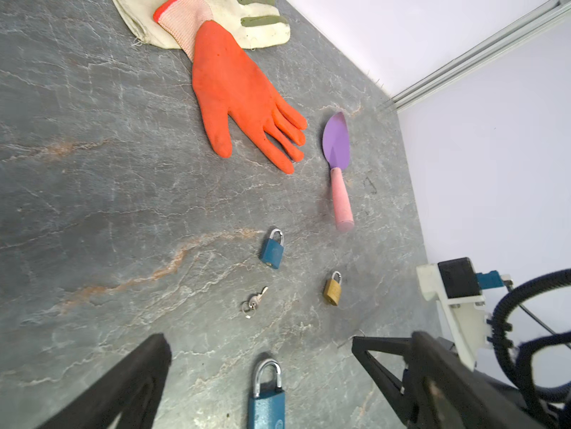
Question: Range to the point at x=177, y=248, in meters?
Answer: 0.213 m.

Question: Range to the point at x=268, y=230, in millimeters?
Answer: 286 mm.

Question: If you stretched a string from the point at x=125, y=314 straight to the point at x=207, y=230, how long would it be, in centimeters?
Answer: 9.0 cm.

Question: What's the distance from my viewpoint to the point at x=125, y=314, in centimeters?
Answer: 17.8 cm.

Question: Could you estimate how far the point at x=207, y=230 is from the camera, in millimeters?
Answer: 235 mm.

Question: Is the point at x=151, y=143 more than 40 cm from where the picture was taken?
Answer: No.

